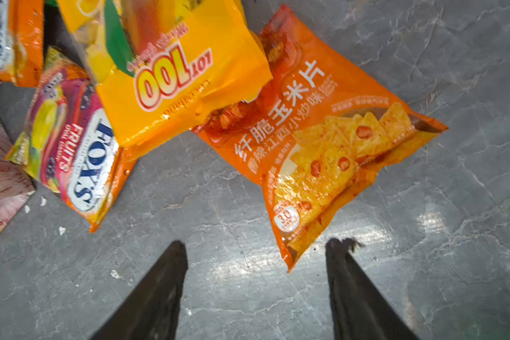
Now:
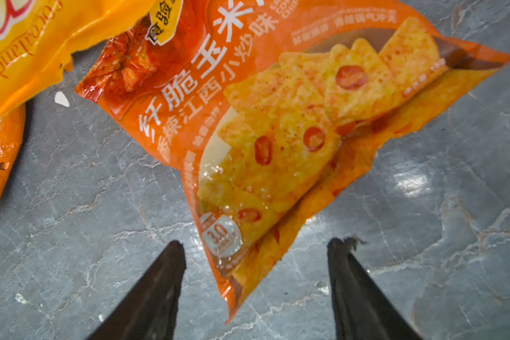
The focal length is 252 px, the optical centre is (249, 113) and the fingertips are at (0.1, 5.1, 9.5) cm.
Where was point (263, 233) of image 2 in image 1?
[311, 219]
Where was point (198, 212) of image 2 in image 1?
[273, 203]
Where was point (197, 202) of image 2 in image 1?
[273, 197]
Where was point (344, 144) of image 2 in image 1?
[360, 168]
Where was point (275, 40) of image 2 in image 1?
[321, 108]
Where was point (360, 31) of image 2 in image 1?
[369, 107]
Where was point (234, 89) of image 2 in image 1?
[299, 134]
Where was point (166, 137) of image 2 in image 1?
[256, 158]
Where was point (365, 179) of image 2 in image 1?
[373, 194]
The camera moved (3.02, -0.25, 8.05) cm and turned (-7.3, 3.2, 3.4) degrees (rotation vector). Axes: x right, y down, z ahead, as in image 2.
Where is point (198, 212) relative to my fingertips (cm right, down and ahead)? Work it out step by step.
Same point in image 1: (273, 203)
Lens distortion: small
Without the rotation = (273, 203) rotated by (7.3, -3.2, -3.4) degrees = (262, 167)
Parallax in x = 262 − 198 = 64 px
Pixels from centre = 262 − 249 = 13 px
Depth = (focal length × move right − pixels from centre × move ahead) ÷ parallax = (252 × 3.02 − 13 × 8.05) ÷ 64 = (761.04 − 104.65) ÷ 64 = 656.39 ÷ 64 = 10.3 cm
Right of the camera ≈ -2.1 cm
Down from the camera ≈ 3.7 cm
Offset = (right, down, depth) − fingertips = (-2.1, 3.7, 10.3) − (0.1, 5.1, 9.5) = (-2.2, -1.4, 0.8) cm
Would the fingertips close on that exact spot? maybe
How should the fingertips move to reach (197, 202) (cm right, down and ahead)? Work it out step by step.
Same point in image 1: (273, 197)
Lens distortion: small
Without the rotation = (273, 197) rotated by (7.3, -3.2, -3.4) degrees = (262, 161)
Parallax in x = 262 − 197 = 65 px
Pixels from centre = 262 − 249 = 13 px
Depth = (focal length × move right − pixels from centre × move ahead) ÷ parallax = (252 × 3.02 − 13 × 8.05) ÷ 65 = (761.04 − 104.65) ÷ 65 = 656.39 ÷ 65 = 10.1 cm
Right of the camera ≈ -2.1 cm
Down from the camera ≈ 3.3 cm
Offset = (right, down, depth) − fingertips = (-2.1, 3.3, 10.1) − (0.1, 5.1, 9.5) = (-2.2, -1.8, 0.6) cm
Would the fingertips close on that exact spot? maybe
